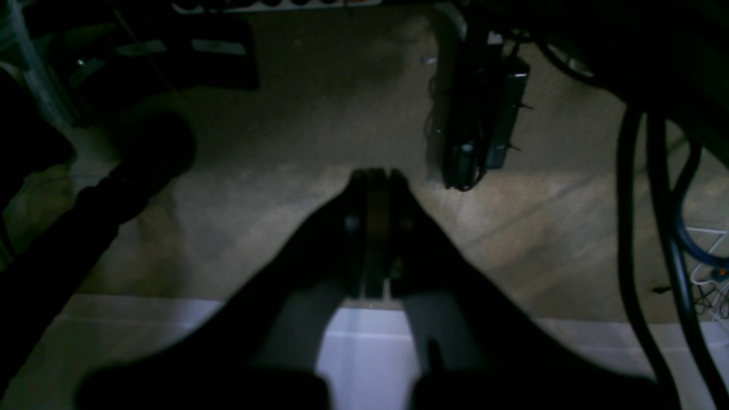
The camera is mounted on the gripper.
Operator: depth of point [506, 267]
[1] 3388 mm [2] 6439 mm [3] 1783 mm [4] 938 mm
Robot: [4]
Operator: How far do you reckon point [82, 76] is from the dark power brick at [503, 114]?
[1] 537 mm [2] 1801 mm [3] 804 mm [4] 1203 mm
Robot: [3]
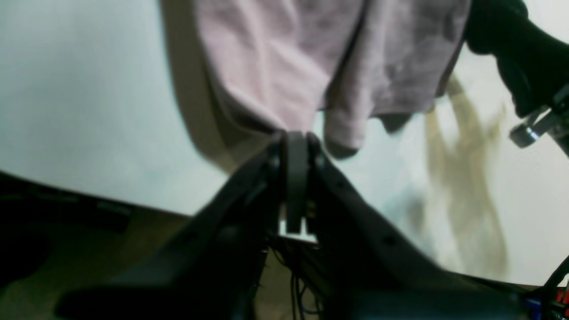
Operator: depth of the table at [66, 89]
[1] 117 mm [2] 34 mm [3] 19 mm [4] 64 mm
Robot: [1]
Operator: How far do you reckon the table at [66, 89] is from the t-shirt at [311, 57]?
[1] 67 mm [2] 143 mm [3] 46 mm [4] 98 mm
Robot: [2]
